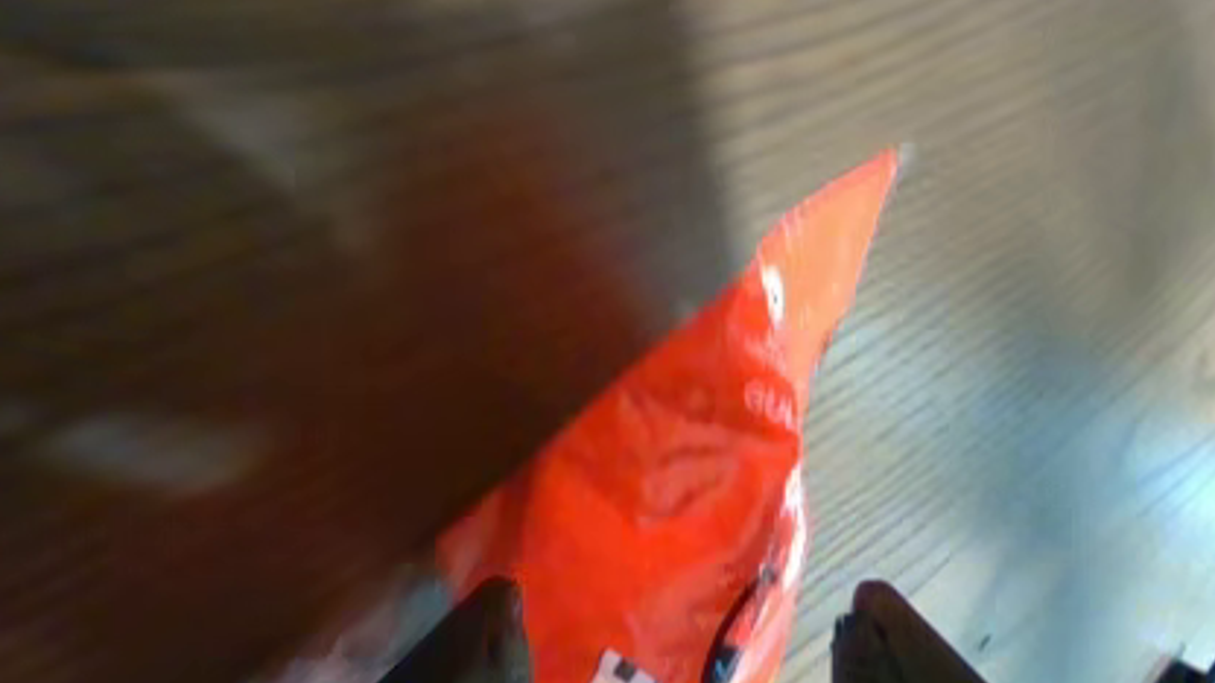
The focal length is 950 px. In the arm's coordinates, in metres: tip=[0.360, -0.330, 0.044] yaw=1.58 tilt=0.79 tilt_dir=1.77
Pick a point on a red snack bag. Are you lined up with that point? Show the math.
Red snack bag: at (641, 529)
Where the gripper would land if lowered vertically: (403, 455)
Gap right in the image ≈ 0.016 m
Gap up in the image ≈ -0.004 m
Image right, in the arm's axes = (cos(yaw), sin(yaw)) = (cos(1.58), sin(1.58)) = (-0.009, 1.000)
Image up, in the arm's axes = (-sin(yaw), cos(yaw)) = (-1.000, -0.009)
Move = gap right · image right + gap up · image up = 0.016 · (-0.009, 1.000) + (-0.004) · (-1.000, -0.009) = (0.004, 0.016) m
Goal = tip + move = (0.360, -0.330) + (0.004, 0.016) = (0.364, -0.314) m
Distance to move = √(0.004² + 0.016²) = 0.016 m
Lined up (within 0.02 m)? 0.016 < 0.02, so yes
